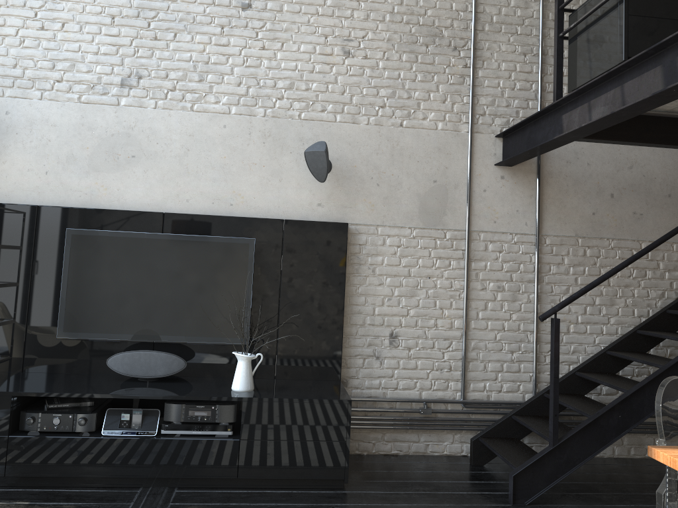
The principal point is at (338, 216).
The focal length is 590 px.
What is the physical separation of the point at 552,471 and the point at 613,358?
123 cm

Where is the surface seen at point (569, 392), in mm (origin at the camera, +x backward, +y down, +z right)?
(-4374, 1320, 1723)

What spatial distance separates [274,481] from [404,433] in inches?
47.2

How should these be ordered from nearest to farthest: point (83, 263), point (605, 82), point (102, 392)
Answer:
point (605, 82) < point (102, 392) < point (83, 263)

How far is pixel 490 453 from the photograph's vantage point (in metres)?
4.27

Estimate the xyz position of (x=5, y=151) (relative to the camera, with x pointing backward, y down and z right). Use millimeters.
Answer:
(-4262, -472, -2425)

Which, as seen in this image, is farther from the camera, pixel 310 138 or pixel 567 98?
pixel 310 138

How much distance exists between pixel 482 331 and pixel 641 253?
4.35 feet

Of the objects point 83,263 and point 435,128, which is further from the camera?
point 435,128

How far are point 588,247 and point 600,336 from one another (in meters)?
0.72

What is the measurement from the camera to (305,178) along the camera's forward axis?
4.50m

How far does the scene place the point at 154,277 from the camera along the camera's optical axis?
4.16 m

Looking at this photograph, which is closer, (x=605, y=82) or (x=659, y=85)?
(x=659, y=85)

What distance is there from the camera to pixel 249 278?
4.24m

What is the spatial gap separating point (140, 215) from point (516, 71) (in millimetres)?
3166

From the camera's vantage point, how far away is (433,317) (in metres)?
4.53

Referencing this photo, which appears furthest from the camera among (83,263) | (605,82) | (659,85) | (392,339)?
(392,339)

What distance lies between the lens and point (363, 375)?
4429 mm

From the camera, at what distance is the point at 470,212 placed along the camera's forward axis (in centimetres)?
463

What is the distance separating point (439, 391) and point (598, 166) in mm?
2230

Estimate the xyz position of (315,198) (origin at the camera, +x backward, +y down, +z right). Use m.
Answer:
(-4.49, -0.14, -0.18)

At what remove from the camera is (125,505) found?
129 inches

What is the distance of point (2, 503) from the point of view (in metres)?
3.24
